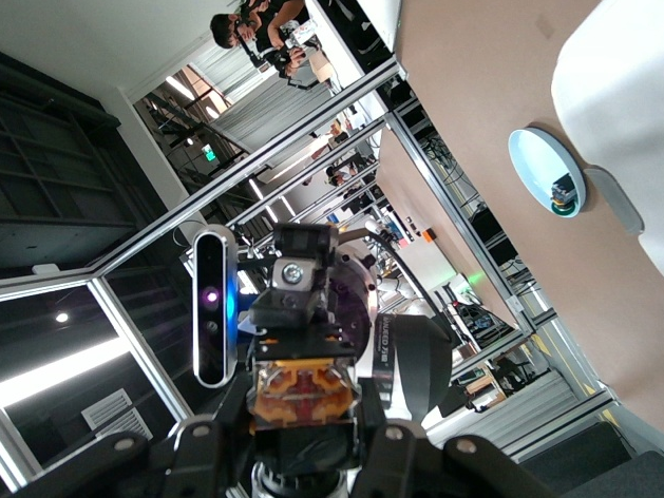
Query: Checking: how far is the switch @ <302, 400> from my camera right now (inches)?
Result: 5.3 inches.
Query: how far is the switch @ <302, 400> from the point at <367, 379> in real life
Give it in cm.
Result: 2.8 centimetres.
